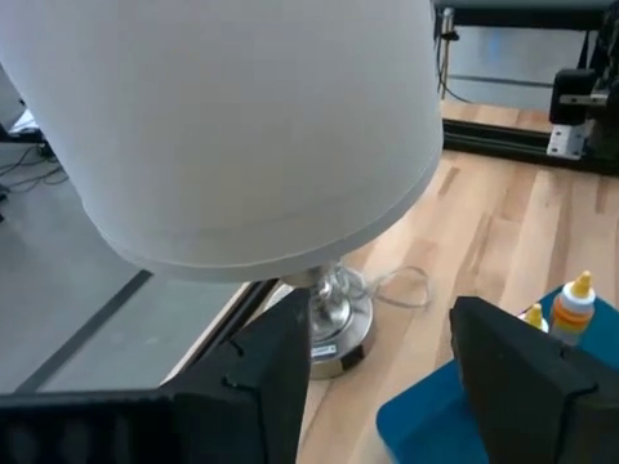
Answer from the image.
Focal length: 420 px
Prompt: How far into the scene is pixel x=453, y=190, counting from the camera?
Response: About 0.827 m.

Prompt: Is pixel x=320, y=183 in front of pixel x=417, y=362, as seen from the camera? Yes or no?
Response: Yes.

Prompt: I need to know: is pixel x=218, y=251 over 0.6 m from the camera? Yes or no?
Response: No.

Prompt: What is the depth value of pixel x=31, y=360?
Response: About 1.921 m.

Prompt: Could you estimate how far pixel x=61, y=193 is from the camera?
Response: About 3.056 m.

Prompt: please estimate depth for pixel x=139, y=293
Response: About 2.160 m.

